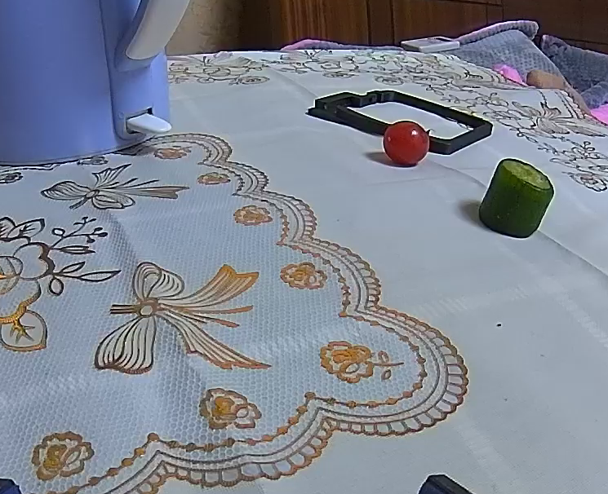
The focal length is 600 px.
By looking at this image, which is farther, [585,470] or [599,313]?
[599,313]

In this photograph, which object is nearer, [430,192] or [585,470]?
[585,470]

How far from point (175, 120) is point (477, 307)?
0.869 ft

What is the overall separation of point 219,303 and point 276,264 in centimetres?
3.6

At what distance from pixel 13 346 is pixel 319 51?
1.796ft

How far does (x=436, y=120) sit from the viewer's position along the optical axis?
46.2 cm

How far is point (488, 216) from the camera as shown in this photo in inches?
11.95

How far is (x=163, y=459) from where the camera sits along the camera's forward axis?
15.8cm

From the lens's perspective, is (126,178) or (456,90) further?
(456,90)

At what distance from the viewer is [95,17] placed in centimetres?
32.1

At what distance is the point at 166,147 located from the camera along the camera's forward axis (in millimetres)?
371

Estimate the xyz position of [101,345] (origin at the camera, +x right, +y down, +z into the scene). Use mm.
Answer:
(-69, 33, 199)

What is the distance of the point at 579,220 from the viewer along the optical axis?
0.324 m

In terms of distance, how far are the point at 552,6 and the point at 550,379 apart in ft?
4.907

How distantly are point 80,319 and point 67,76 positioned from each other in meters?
0.181

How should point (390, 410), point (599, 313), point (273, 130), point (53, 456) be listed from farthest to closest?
point (273, 130) → point (599, 313) → point (390, 410) → point (53, 456)

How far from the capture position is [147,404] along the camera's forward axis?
0.576ft

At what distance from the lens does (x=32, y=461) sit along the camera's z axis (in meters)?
0.151

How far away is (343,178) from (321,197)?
0.109 ft

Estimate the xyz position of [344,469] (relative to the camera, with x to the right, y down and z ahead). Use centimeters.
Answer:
(1.2, 6.1, 16.1)

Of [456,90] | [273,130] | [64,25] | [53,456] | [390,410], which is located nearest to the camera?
[53,456]

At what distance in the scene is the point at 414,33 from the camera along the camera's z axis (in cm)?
114.0

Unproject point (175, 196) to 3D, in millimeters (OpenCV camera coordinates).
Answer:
(-64, -26, 304)
